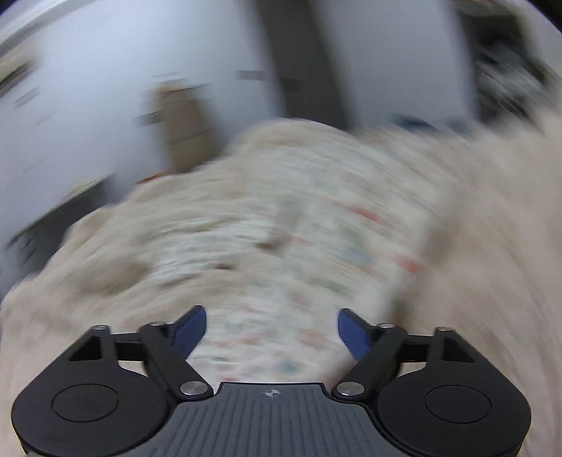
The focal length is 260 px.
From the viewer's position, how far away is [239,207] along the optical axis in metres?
0.687

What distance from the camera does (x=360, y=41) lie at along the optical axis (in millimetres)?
1739

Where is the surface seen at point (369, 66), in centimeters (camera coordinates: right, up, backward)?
(88.5, 167.7, -185.0)

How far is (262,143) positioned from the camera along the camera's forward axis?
899mm

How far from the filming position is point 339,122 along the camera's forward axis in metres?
2.383

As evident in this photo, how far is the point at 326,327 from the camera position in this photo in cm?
21.7

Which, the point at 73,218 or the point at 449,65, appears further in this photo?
the point at 73,218

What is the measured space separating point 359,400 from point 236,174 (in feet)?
3.127

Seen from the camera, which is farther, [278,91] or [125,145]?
[278,91]

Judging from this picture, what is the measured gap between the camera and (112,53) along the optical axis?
1.374 m

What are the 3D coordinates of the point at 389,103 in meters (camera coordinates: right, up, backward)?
(1.040, 1.310, -1.917)

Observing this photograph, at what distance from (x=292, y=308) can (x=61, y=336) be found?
460 millimetres

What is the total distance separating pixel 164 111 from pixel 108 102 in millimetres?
648

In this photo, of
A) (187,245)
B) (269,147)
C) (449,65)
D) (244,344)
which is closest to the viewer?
(244,344)

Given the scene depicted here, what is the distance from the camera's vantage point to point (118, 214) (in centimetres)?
87.2

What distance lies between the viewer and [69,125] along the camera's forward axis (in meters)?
1.469

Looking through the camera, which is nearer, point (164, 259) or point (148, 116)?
point (164, 259)

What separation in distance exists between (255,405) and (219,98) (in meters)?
2.305

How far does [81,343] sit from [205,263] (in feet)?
1.364

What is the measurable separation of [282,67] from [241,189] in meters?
1.837

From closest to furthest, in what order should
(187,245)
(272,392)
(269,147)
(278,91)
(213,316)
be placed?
(272,392) < (213,316) < (187,245) < (269,147) < (278,91)

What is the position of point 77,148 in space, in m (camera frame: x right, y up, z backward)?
(-1.562, 0.828, -1.575)

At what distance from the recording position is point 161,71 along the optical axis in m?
1.623
